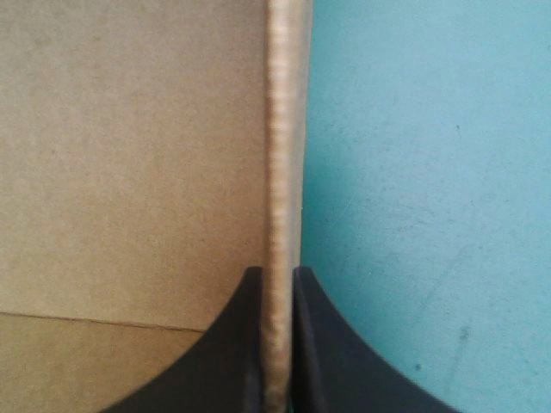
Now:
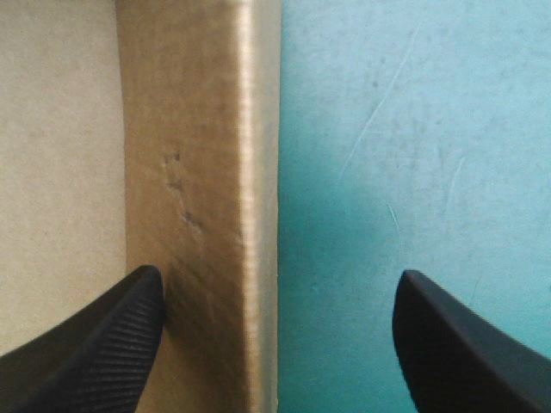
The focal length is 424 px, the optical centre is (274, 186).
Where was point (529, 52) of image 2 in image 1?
[416, 219]
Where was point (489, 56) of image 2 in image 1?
[393, 217]
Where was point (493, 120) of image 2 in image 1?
[392, 253]
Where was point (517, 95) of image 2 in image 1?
[407, 242]
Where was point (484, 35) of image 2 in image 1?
[391, 206]
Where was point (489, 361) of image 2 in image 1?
on the gripper
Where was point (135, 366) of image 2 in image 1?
on the gripper
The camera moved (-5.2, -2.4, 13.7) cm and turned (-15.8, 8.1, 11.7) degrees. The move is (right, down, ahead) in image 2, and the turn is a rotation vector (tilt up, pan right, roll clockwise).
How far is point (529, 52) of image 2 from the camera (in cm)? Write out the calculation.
Same point in image 1: (416, 219)
Lens distortion: small
Without the rotation = (416, 219) rotated by (15.8, -8.1, -11.7) degrees = (346, 79)
Parallax in x = 346 − 529 = -183 px
Pixels from centre = 346 − 274 = 72 px
Depth = (focal length × move right − pixels from centre × move ahead) / parallax = (424 × (-5.2) − 72 × 13.7) / (-183) = (-2204.8 − 986.4) / (-183) = -3191.2 / (-183) = 17.4 cm
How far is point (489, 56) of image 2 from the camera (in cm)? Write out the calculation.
Same point in image 1: (393, 217)
Lens distortion: small
Without the rotation = (393, 217) rotated by (15.8, -8.1, -11.7) degrees = (324, 81)
Parallax in x = 324 − 489 = -165 px
Pixels from centre = 324 − 274 = 50 px
Depth = (focal length × move right − pixels from centre × move ahead) / parallax = (424 × (-5.2) − 50 × 13.7) / (-165) = (-2204.8 − 685) / (-165) = -2889.8 / (-165) = 17.5 cm
